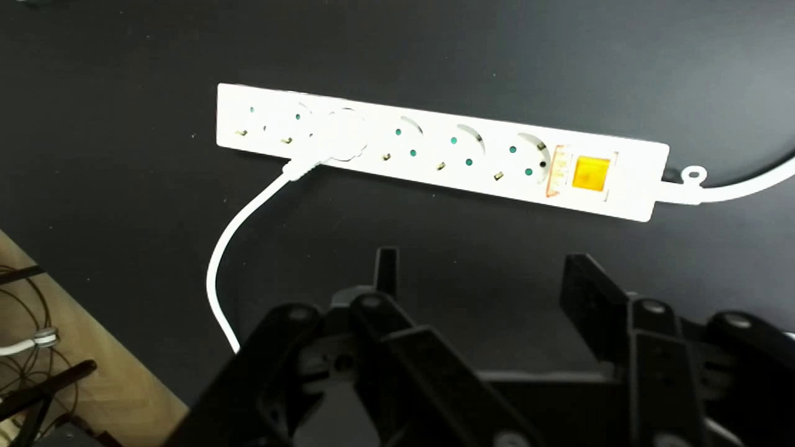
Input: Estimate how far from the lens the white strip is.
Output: approximately 28.9 centimeters
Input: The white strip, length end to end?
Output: approximately 34.0 centimeters
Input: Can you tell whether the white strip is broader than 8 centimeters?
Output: nope
